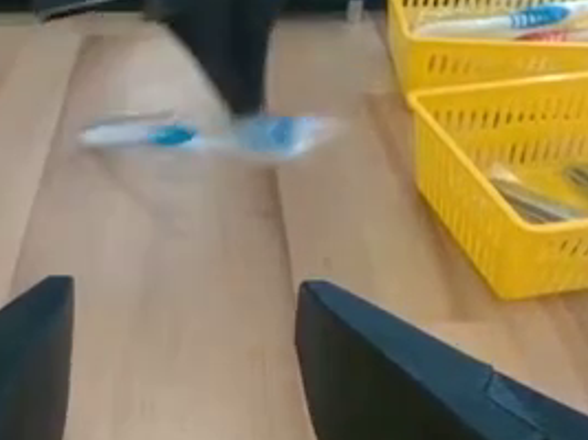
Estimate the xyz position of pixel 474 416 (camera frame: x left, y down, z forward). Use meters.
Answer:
(-0.016, 0.018, 0.071)

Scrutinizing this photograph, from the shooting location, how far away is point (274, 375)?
1.035ft

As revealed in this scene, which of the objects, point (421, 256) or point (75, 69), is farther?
point (75, 69)

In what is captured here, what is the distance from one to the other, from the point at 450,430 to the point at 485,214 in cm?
28.8

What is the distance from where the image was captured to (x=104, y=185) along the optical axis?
1.308 ft

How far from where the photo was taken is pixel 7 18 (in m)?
0.553

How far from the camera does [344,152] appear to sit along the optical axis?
445mm

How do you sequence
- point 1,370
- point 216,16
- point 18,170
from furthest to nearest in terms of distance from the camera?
1. point 18,170
2. point 216,16
3. point 1,370

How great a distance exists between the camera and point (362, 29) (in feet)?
1.890

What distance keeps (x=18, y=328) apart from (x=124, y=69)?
0.449m

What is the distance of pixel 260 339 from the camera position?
329mm

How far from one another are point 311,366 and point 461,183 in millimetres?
272

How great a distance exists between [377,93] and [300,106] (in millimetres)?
57

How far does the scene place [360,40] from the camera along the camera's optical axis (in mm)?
559

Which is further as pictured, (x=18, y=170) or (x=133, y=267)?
(x=18, y=170)

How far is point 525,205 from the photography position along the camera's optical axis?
409mm

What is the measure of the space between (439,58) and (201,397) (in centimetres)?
26.3

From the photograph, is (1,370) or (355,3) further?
(355,3)

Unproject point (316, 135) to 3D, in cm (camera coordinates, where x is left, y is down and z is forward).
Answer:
(-1.2, -5.3, 45.7)

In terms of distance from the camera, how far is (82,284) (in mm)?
340

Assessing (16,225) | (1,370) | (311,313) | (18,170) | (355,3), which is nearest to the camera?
(1,370)

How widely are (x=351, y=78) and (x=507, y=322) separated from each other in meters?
0.224

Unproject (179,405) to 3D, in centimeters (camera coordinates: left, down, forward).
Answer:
(4.8, 7.7, 29.7)
